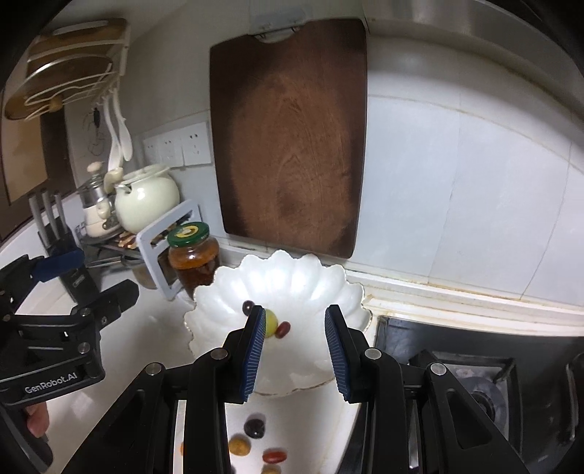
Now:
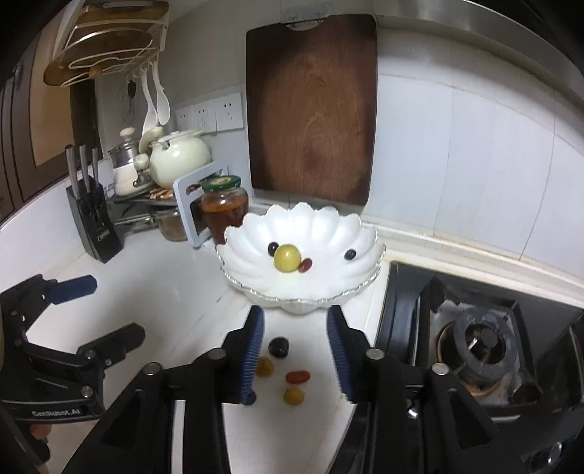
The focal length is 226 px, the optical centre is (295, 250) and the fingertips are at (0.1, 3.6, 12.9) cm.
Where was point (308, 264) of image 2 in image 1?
[286, 328]
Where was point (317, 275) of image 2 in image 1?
[296, 341]
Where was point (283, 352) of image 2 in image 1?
[259, 434]
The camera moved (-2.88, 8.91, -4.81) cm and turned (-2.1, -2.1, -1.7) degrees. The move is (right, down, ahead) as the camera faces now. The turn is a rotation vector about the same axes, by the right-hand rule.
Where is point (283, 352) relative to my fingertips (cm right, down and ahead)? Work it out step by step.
Same point in image 1: (259, 434)
Lens distortion: too large to triangulate
Depth ≈ 26.1 cm
Right of the camera ≈ -1.4 cm
Down from the camera ≈ 12.7 cm
Offset = (right, down, depth) - fingertips = (-1.4, 12.7, 26.1) - (0.1, 3.6, 12.9) = (-1.5, 9.1, 13.2) cm
If I closed now, would that point be between the fingertips? no
